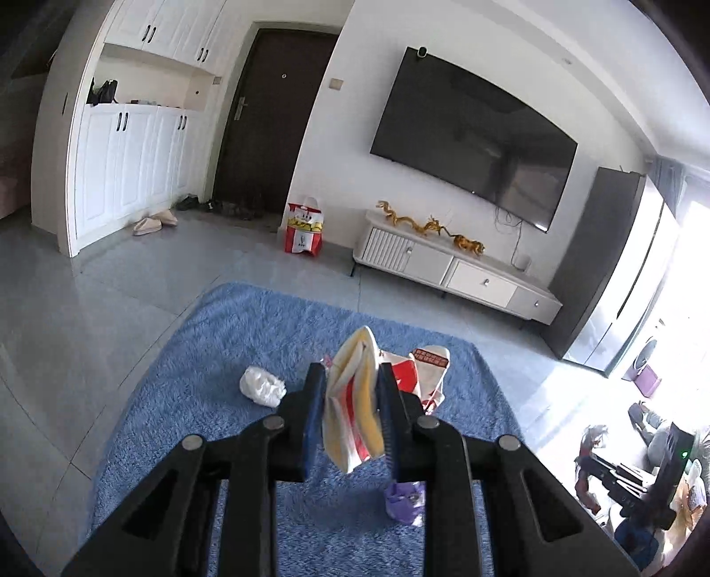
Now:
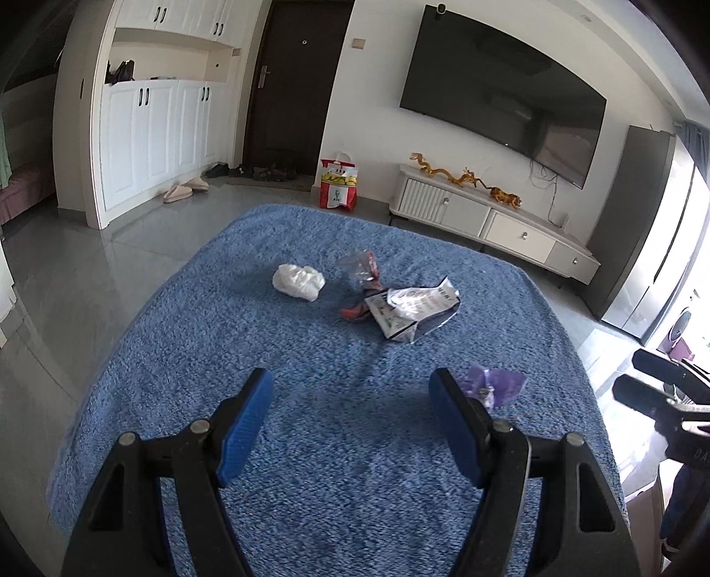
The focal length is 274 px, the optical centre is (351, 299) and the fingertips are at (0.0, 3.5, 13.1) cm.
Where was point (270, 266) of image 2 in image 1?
[236, 366]
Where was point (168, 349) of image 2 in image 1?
[157, 453]
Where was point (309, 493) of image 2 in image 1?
[284, 567]
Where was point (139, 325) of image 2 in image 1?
[127, 426]
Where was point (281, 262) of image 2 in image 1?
[246, 361]
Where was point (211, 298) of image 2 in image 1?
[187, 401]
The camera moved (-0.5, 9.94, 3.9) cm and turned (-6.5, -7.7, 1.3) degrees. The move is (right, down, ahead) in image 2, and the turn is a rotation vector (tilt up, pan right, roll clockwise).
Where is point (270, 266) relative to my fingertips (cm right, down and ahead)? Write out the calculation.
In image 1: (236, 366)
Lens distortion: too large to triangulate
Depth ≈ 34.9 cm
Right of the camera ≈ -10.7 cm
Down from the camera ≈ -4.4 cm
Offset = (right, down, depth) - fingertips = (-10.7, -4.4, 34.9) - (0.0, 3.5, 13.1) = (-10.7, -7.9, 21.8) cm
If I closed now, would that point be between the fingertips? no
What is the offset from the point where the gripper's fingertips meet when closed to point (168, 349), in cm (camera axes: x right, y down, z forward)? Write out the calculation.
In image 1: (157, 453)
Lens distortion: too large to triangulate
Depth ≈ 21.3 cm
Right of the camera ≈ -17.3 cm
Down from the camera ≈ 4.8 cm
Offset = (right, down, depth) - fingertips = (-17.3, 4.8, 21.3) - (0.0, 3.5, 13.1) = (-17.3, 1.3, 8.2) cm
If I closed now, would that point be between the fingertips? no
